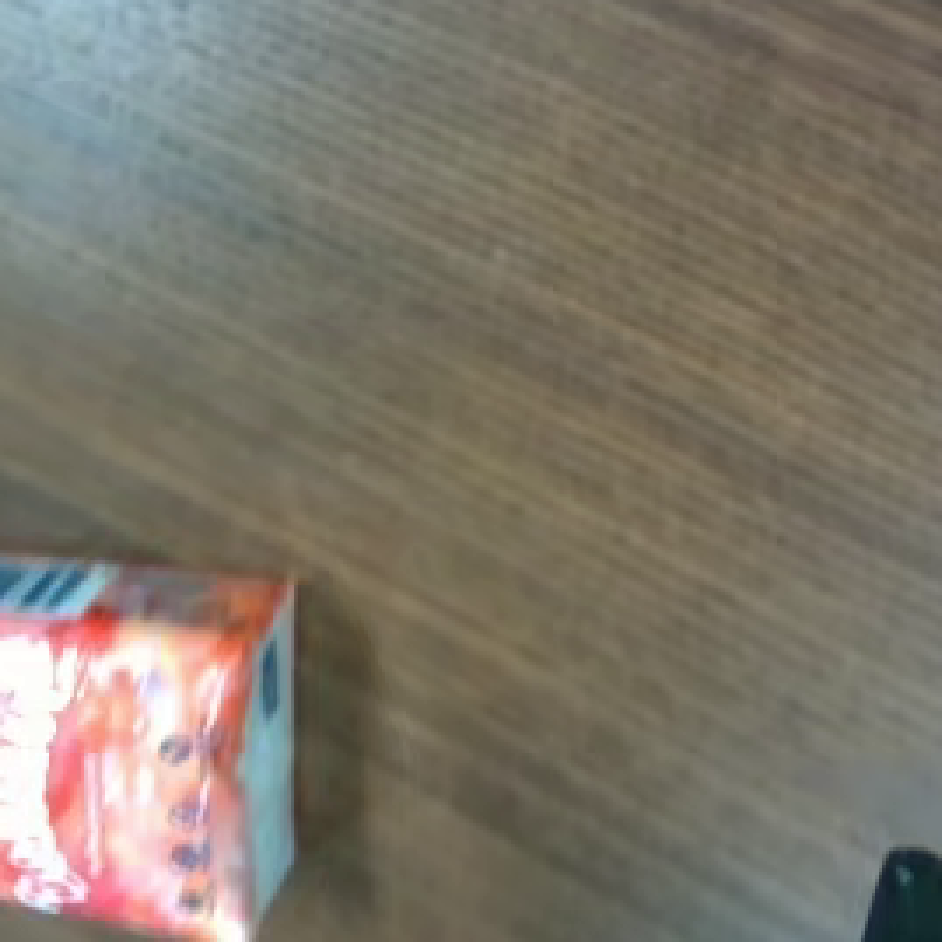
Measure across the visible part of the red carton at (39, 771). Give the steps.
Actual size ≈ 5.3 cm
Opposite edges: (24, 905), (65, 558)
Size in pixels = √((65 − 24)² + (905 − 558)²) = 349 px
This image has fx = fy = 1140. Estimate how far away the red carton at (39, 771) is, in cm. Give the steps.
Distance from the camera = focal length × actual size ÷ size in pixels = 1140 × 5.3 ÷ 349 = 17.3 cm
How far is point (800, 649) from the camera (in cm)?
16.1
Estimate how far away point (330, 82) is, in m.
0.157
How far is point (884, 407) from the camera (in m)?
0.149
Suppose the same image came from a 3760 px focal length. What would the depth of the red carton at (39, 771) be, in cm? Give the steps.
Distance from the camera = focal length × actual size ÷ size in pixels = 3760 × 5.3 ÷ 349 = 57.1 cm
